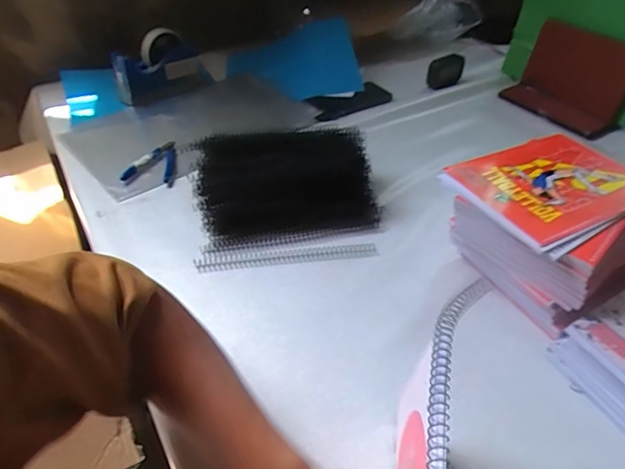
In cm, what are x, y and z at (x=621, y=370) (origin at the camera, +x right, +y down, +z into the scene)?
(27.4, 12.1, 38.9)

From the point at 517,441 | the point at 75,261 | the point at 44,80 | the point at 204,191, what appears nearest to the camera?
the point at 75,261

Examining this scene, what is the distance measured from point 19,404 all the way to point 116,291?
0.342 ft

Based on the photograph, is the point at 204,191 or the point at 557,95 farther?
the point at 557,95

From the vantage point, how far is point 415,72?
0.946 metres

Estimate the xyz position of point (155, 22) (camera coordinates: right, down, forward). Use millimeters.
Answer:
(-281, -380, 789)

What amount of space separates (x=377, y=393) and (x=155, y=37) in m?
0.747

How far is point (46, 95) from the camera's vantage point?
923 mm

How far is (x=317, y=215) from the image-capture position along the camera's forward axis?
0.593m

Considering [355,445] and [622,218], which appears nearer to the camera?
[355,445]

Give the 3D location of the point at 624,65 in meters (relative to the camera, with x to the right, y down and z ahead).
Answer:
(0.531, -0.287, 0.747)

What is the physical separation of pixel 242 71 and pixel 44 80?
0.395 metres

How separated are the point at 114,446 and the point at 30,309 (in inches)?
16.82

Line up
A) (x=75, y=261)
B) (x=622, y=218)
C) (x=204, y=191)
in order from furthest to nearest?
(x=204, y=191) → (x=622, y=218) → (x=75, y=261)

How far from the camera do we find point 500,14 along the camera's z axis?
1539 millimetres

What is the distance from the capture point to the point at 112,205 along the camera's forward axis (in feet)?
2.020

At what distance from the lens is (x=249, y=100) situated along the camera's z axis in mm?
876

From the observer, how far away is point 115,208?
2.018 feet

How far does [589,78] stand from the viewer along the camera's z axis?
2.580 ft

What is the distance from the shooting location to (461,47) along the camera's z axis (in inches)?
41.78

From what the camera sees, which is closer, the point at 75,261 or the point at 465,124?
the point at 75,261

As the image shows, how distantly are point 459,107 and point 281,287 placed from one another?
56.0 cm

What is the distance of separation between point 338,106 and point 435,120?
18.4 centimetres
